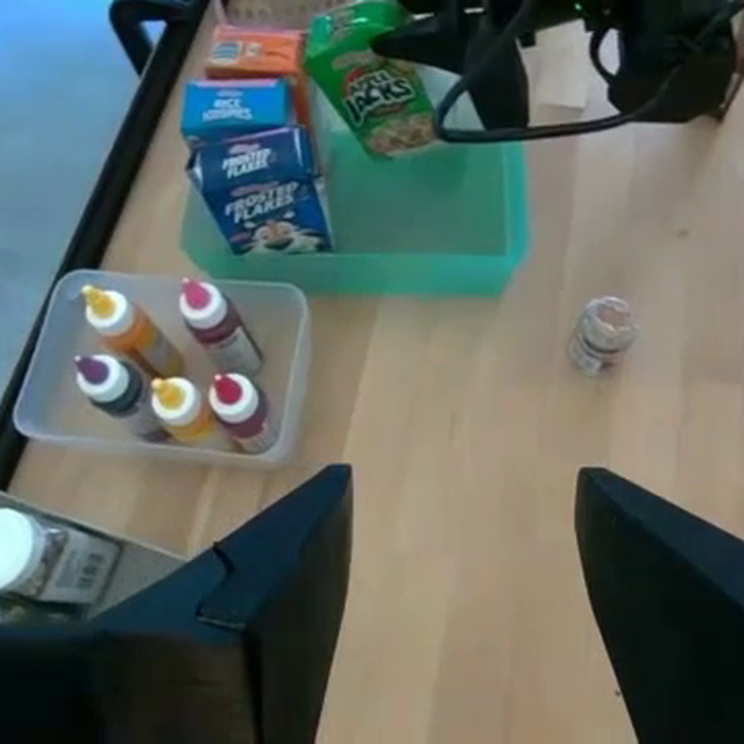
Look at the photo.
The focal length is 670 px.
Centering the claw on the small green cereal carton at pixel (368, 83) means moving it 0.035 m to the left and 0.091 m up.
In the tool frame, the up-or-down offset from the tool line to the white cap at pixel (3, 538) is 0.153 m down.
The image puts the small green cereal carton at a depth of 0.471 m.
To be level with the white cap at pixel (3, 538), the gripper must still advance 0.218 m.
With respect to the fingers, the white cap at pixel (3, 538) is located on the left.
